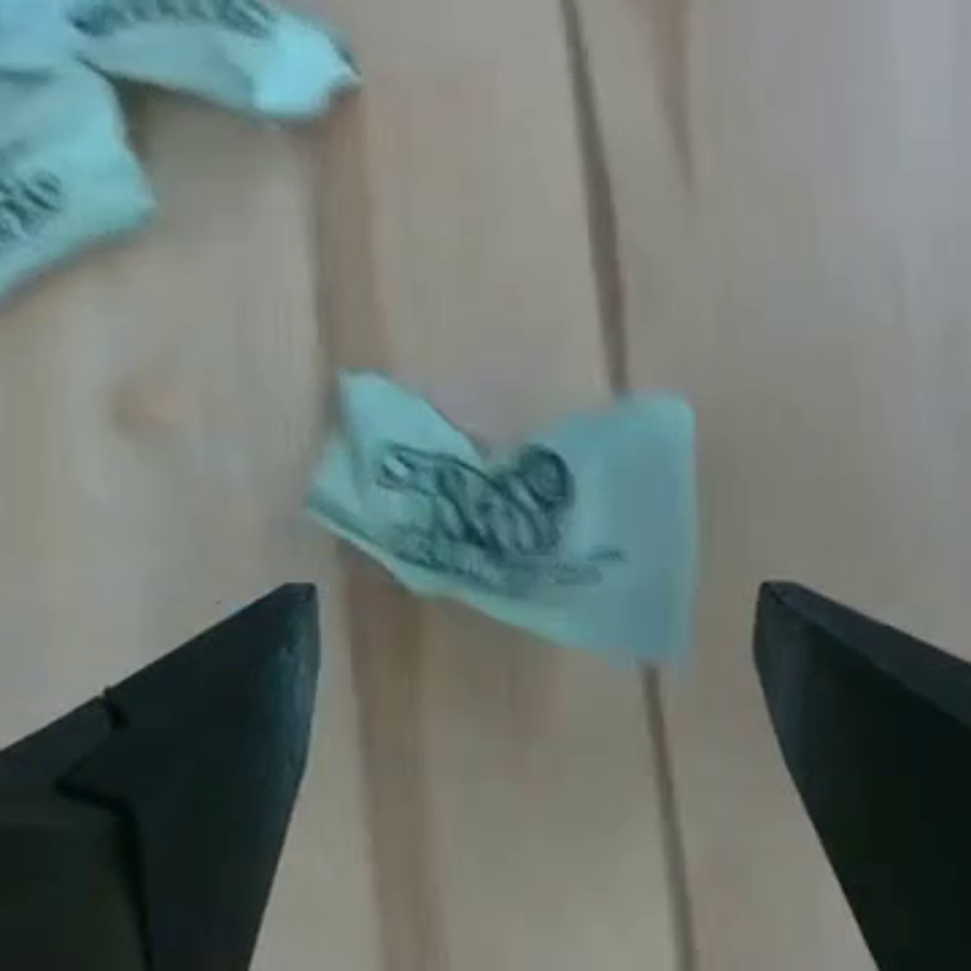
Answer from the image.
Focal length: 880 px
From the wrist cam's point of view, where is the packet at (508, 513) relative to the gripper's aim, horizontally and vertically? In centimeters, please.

Left by 0.6 cm, up by 0.8 cm

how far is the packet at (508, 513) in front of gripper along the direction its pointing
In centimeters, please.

1.8 cm

